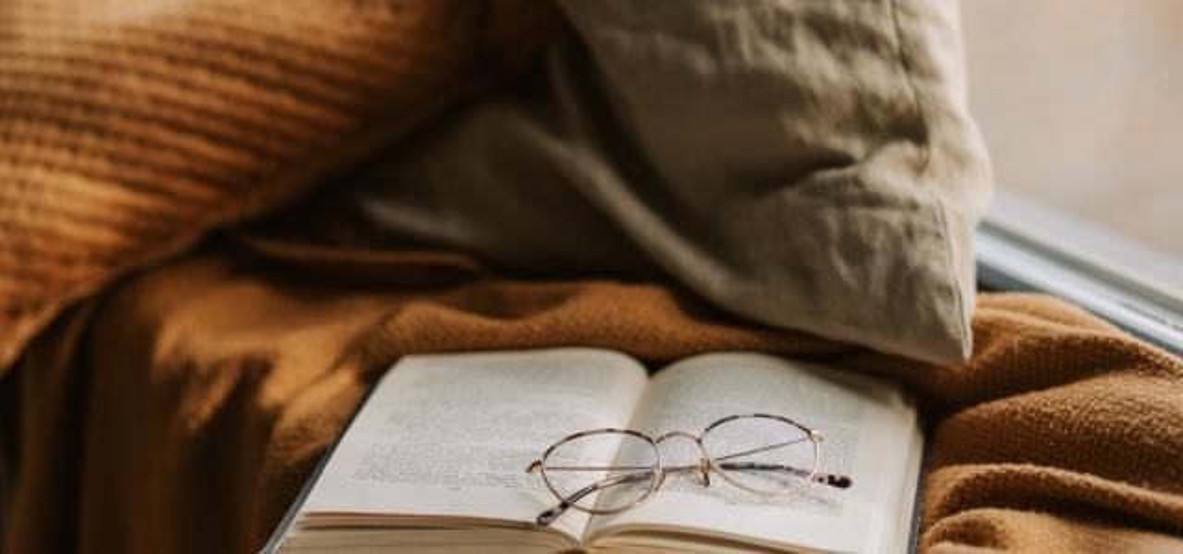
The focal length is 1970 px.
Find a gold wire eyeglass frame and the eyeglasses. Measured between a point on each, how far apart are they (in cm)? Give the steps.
Gold wire eyeglass frame: at (699, 466), depth ≈ 89.3 cm
Eyeglasses: at (644, 473), depth ≈ 89.1 cm
Difference across the image ≈ 2.5 cm
Depth difference = 89.3 - 89.1 = 0.2 cm
Straight-line distance = √(difference across the image² + depth difference²) = √(2.5² + 0.2²) = 2.5 cm
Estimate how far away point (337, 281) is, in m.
1.149
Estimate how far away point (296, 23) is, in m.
1.119
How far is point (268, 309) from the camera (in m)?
1.118
